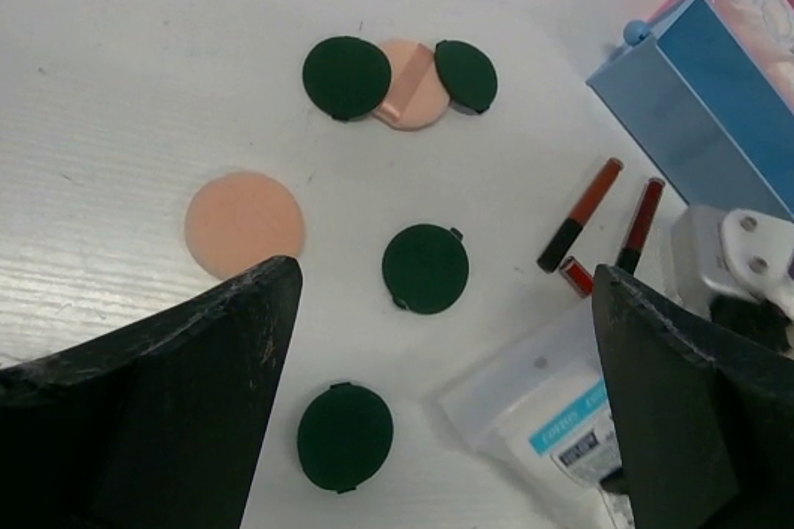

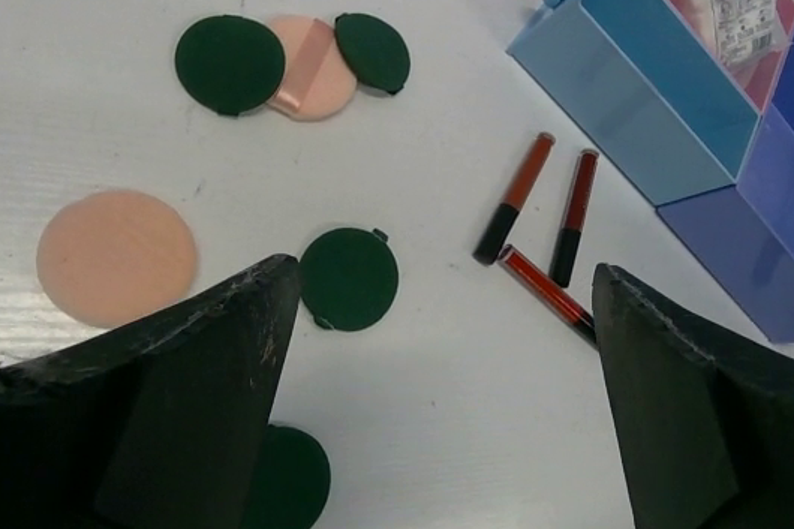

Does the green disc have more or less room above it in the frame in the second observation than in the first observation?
less

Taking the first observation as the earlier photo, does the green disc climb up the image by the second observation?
yes

